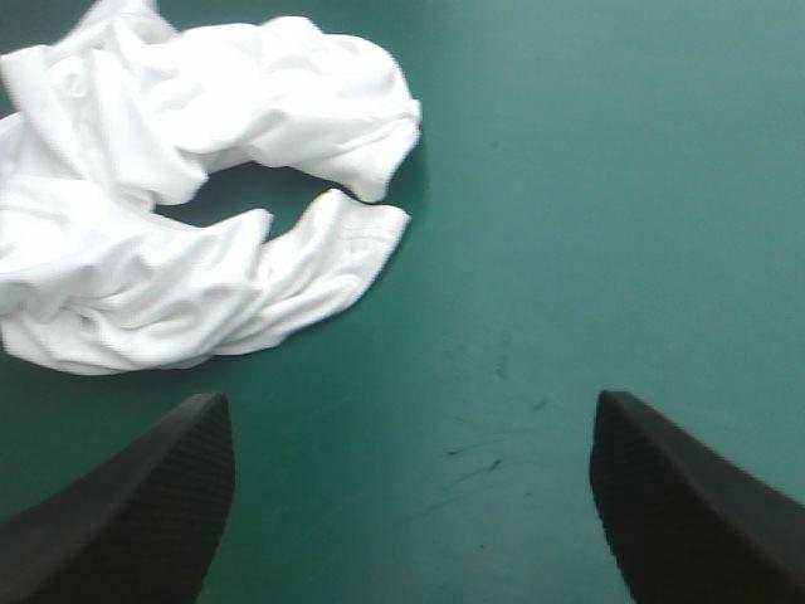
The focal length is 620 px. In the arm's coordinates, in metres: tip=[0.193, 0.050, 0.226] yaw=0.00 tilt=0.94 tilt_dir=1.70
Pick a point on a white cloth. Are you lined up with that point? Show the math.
White cloth: at (135, 107)
Where the gripper would land if it went straight down: (467, 558)
Error right in the picture ≈ -0.162 m
Error up in the picture ≈ 0.213 m
Picture right, in the arm's axes = (cos(yaw), sin(yaw)) = (cos(0.00), sin(0.00)) = (1.000, 0.000)
Picture up, in the arm's axes = (-sin(yaw), cos(yaw)) = (0.000, 1.000)
Move = error right · picture right + error up · picture up = -0.162 · (1.000, 0.000) + 0.213 · (0.000, 1.000) = (-0.162, 0.213) m
Goal = tip + move = (0.193, 0.050) + (-0.162, 0.213) = (0.031, 0.263) m
Distance to move = √((-0.162)² + 0.213²) = 0.268 m
Lined up (within 0.02 m)? 0.268 ≥ 0.02, so no
